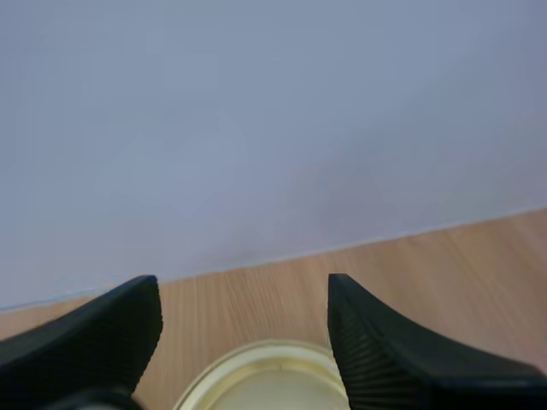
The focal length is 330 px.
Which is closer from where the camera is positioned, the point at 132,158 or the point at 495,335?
the point at 132,158

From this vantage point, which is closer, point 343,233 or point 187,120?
point 187,120

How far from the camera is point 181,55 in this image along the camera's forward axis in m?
0.194

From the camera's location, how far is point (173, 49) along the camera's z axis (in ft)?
0.626

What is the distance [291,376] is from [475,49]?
0.906 ft

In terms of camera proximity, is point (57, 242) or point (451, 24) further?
point (57, 242)

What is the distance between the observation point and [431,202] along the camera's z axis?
14.23 inches

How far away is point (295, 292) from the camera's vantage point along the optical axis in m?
0.381

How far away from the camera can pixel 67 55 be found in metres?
0.182

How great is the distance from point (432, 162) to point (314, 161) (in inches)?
4.67

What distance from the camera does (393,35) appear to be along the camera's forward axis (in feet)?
0.690

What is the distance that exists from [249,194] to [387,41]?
15.9 centimetres

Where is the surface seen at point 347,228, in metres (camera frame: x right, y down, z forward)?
(0.075, 0.027, 0.368)

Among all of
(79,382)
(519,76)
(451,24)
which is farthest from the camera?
(519,76)

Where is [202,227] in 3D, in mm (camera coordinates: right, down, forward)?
(-73, 22, 317)

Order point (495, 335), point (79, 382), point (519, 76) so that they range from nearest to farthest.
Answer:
point (79, 382)
point (519, 76)
point (495, 335)

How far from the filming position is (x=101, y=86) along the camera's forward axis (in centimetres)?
19.8

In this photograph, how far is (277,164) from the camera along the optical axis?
27.4 cm

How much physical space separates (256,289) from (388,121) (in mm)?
234

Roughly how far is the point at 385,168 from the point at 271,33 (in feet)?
0.541

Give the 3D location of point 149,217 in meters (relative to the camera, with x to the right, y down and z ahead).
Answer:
(-0.115, 0.012, 0.292)

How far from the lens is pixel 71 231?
28.5cm
